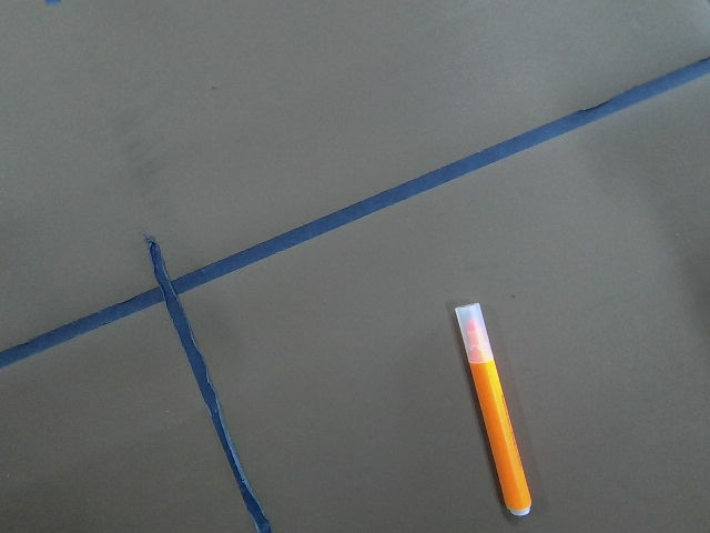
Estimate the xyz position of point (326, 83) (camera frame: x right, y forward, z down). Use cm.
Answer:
(-1.9, 33.8, -12.1)

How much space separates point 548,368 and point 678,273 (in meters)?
0.103

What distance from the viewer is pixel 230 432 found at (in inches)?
13.16

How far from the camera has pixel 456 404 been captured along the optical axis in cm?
33.1

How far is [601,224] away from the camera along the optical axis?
1.086 feet

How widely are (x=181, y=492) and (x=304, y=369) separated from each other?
11.3cm

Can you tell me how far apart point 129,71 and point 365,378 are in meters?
0.255

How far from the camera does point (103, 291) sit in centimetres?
33.8

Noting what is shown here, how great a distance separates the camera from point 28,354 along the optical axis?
13.33 inches

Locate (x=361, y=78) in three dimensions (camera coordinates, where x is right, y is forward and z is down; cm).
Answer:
(0.4, 33.7, -12.5)

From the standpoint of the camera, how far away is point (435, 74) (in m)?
0.336

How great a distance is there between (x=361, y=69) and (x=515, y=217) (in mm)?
139

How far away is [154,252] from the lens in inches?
13.33

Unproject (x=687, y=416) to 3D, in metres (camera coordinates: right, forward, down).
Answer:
(0.211, 0.327, 0.094)

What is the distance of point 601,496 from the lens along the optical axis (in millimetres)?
327

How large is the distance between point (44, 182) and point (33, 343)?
0.107 m

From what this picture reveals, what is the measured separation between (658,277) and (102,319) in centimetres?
36.1

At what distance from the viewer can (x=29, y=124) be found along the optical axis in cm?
34.2
